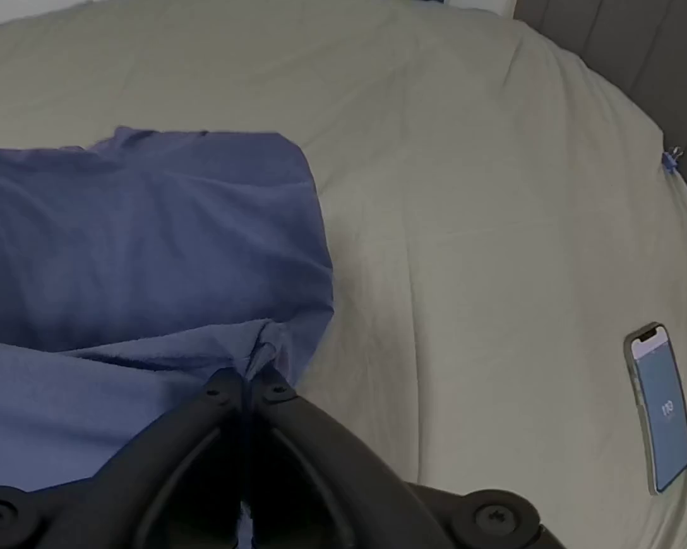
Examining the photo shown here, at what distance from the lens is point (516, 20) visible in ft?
2.158

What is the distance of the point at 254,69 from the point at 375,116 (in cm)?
16.5

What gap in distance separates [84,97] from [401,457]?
471 millimetres

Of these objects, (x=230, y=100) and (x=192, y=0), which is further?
(x=192, y=0)

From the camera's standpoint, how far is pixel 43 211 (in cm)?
19.8

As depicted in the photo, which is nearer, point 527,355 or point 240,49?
point 527,355

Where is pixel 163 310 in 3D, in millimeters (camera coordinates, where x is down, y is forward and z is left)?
(24, 193, 104)

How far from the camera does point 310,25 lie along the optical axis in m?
0.475

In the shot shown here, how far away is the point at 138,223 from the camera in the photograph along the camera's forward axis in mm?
211

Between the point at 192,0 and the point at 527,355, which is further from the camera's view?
the point at 192,0

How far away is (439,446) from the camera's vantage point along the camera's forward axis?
0.201 m

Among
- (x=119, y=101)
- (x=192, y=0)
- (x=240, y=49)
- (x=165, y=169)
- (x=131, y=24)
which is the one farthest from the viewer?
(x=192, y=0)

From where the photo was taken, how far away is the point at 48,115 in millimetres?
281

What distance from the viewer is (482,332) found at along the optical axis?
0.792 feet

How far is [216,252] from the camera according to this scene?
21.3cm

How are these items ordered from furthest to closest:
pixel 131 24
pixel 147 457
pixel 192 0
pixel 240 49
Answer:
pixel 192 0, pixel 131 24, pixel 240 49, pixel 147 457

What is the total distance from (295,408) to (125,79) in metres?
0.440

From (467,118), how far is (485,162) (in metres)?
0.071

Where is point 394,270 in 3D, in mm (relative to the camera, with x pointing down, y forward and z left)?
(-2, 255, -36)

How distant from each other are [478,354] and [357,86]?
1.002 feet

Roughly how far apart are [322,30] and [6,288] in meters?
0.531

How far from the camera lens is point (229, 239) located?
217 mm

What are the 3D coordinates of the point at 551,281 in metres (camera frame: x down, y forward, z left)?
(0.011, 0.272, -0.173)
